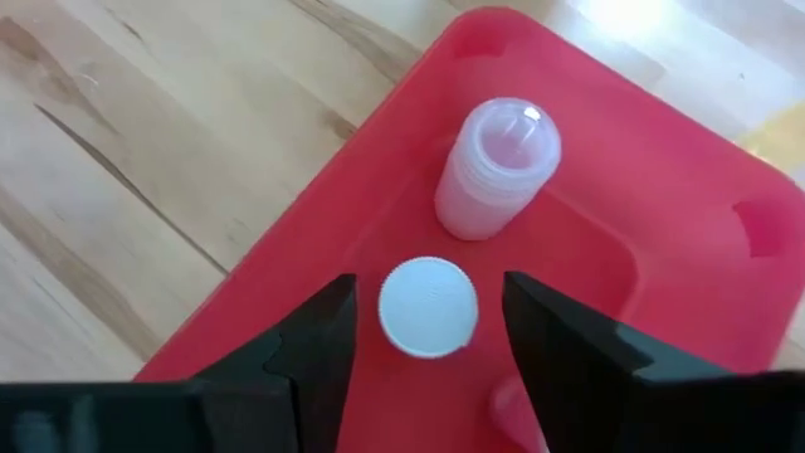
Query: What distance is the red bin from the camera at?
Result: 173 mm
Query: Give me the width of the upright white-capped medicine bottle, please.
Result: 25 mm
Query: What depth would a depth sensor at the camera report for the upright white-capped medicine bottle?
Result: 102 mm
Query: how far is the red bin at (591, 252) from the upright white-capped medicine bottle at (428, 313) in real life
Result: 102 mm
